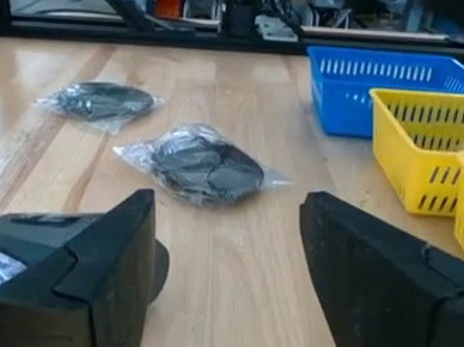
[request] Find: distance between gripper tips and the discs at (99,97). In mm, please. Format: JSON
[reply] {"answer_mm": 406}
[request] Robot, how far are your fingertips from the bottle at (34,231), in mm? Format: JSON
[reply] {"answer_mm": 182}
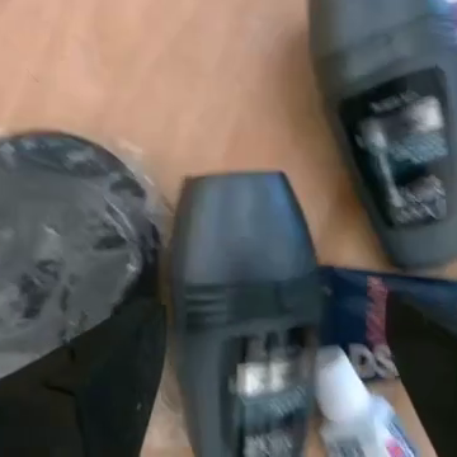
[request] Find: distance between gripper tips and the small dark bottle at (239,305). In mm, please. Format: JSON
[reply] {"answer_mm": 10}
